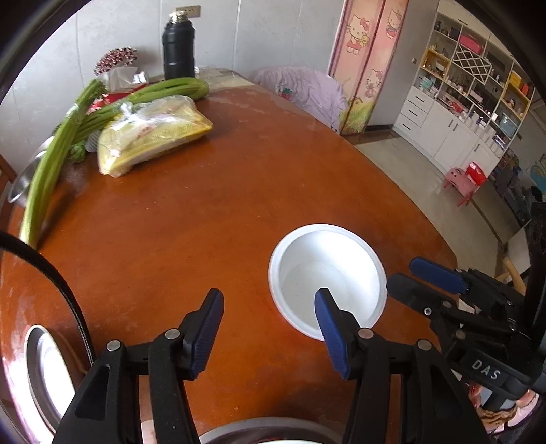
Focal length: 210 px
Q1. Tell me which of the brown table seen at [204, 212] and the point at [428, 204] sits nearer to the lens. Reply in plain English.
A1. The brown table seen at [204, 212], by the look of it.

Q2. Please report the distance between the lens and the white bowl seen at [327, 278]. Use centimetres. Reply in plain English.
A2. The camera is 21.7 centimetres from the white bowl seen at [327, 278].

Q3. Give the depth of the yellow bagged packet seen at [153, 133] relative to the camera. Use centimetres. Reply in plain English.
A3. The camera is 27.3 centimetres from the yellow bagged packet seen at [153, 133].

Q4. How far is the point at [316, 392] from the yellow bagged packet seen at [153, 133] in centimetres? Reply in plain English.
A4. 41.2 centimetres

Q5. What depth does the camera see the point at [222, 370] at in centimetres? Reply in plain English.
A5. 16.2 centimetres or so.

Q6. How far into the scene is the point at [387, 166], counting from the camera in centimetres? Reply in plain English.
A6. 177.8 centimetres.

